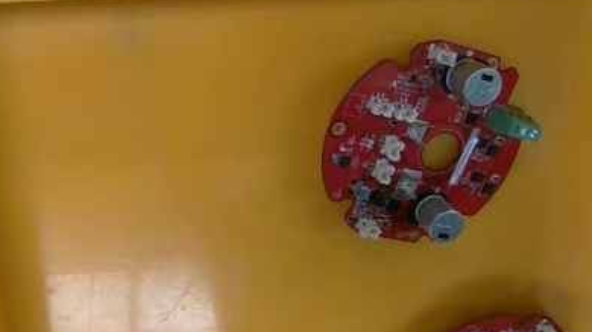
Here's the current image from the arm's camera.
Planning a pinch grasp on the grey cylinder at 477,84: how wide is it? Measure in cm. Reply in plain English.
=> Just about 2.0 cm.
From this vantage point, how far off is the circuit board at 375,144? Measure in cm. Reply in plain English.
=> Estimated at 25.0 cm.
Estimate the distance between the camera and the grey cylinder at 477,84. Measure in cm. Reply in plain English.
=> 23.0 cm, roughly.
